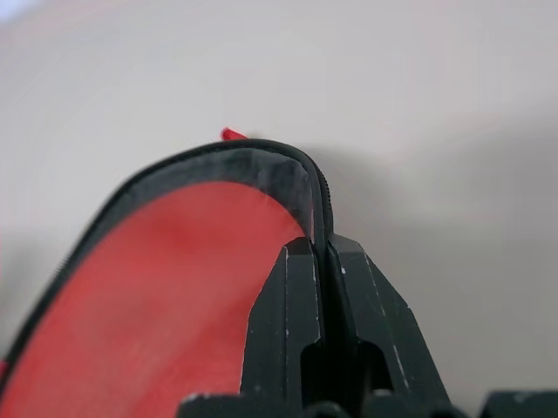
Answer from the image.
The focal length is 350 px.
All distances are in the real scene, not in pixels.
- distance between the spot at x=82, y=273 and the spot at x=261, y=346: 16.3 cm
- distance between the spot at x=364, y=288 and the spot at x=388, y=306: 0.6 cm
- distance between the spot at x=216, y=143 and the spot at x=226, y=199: 3.3 cm
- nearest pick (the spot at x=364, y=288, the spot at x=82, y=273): the spot at x=364, y=288
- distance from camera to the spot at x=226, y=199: 14.1 cm
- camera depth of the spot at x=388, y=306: 6.7 cm
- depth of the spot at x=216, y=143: 15.8 cm
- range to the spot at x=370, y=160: 15.3 cm
